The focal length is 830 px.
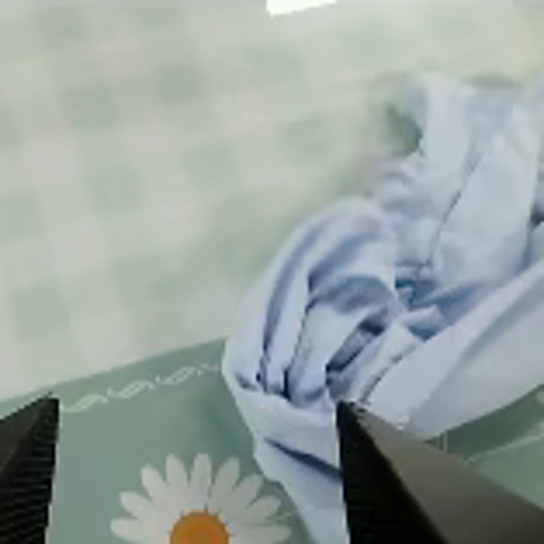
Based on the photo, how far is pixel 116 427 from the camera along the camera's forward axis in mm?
560

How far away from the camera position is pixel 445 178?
658 millimetres

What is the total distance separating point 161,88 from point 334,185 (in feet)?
0.515

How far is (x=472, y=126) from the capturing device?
0.677 metres

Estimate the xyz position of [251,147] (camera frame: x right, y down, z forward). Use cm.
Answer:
(-1.6, -9.7, 64.9)

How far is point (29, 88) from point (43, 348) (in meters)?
0.212

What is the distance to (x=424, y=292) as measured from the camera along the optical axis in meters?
0.617

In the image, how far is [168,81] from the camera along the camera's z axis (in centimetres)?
66.2

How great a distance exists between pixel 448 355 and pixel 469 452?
0.083 metres

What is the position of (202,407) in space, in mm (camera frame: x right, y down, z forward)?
(-48, 94, 572)

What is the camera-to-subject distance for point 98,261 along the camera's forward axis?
60.1cm

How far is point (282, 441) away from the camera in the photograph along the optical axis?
1.787 ft

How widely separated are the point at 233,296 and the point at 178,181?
100mm

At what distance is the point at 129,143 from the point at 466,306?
27.9 cm

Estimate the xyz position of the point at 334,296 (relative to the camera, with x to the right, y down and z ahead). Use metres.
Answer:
(0.044, 0.017, 0.598)

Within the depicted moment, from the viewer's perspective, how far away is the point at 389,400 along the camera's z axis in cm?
53.5

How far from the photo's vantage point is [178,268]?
23.87 inches

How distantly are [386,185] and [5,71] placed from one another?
311mm
